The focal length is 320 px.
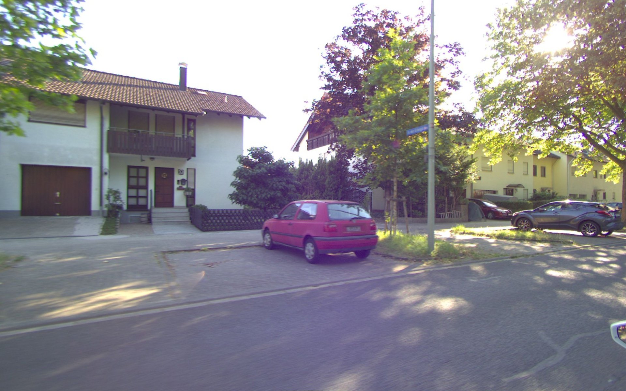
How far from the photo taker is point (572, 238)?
1210 cm

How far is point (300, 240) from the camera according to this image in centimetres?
767

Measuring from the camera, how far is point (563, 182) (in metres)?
38.6

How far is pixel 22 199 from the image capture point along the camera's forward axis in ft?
44.6

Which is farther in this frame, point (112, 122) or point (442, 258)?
point (112, 122)

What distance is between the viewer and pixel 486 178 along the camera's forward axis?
3135cm

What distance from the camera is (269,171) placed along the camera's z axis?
1639 cm

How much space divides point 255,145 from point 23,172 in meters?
9.82

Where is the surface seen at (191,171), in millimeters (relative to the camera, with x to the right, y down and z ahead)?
(-6895, -1406, 17931)

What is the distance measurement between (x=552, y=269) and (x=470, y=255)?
1.76 metres

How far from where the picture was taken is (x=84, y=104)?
14.4 meters

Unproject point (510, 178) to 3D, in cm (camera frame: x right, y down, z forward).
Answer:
(2027, -196, 3342)

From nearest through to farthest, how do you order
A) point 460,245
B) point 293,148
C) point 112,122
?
point 460,245 → point 112,122 → point 293,148

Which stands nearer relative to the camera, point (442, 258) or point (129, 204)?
point (442, 258)

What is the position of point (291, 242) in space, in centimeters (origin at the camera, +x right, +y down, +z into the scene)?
(-59, 109, 816)

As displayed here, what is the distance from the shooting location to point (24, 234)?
10.7 metres

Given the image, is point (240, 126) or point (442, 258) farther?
point (240, 126)

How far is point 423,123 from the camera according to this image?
27.6 feet

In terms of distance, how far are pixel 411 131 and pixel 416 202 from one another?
44.3 ft

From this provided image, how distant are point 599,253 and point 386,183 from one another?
11.0m

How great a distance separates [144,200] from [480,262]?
15814mm

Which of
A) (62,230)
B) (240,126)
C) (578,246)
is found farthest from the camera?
(240,126)

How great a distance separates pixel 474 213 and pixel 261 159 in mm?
15896
